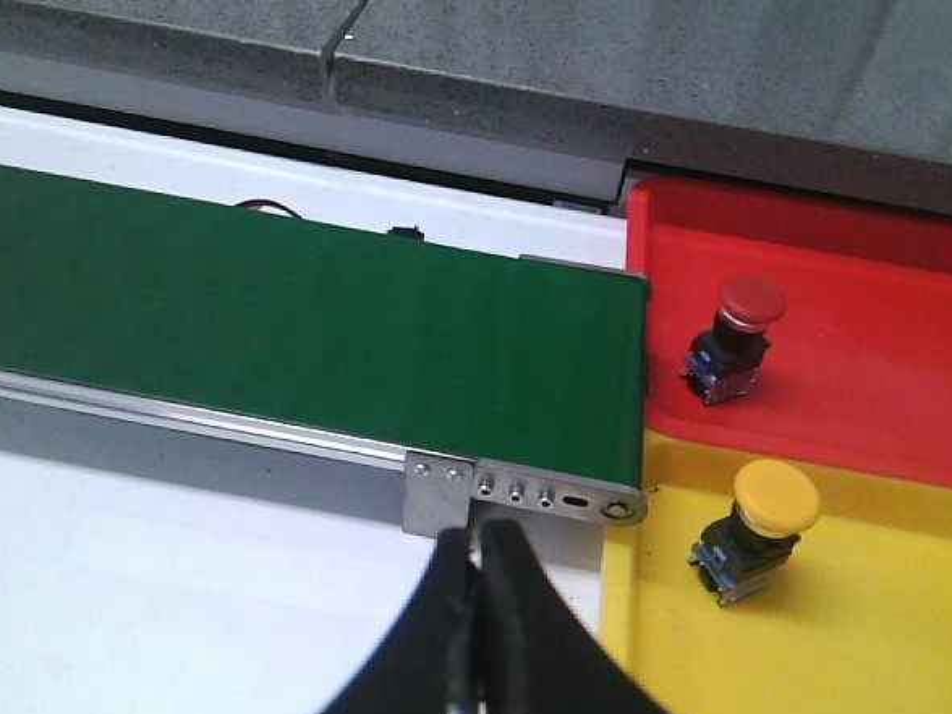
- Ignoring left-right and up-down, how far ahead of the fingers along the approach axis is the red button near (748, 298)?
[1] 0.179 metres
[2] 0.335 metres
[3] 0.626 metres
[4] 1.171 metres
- 2
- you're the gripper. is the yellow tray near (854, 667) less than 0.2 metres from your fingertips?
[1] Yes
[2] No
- 2
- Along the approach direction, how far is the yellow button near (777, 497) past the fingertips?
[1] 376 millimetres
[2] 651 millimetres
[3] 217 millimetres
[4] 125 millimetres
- 3
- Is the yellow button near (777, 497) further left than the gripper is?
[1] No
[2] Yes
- 1
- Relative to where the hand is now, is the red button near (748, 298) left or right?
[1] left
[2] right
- 2
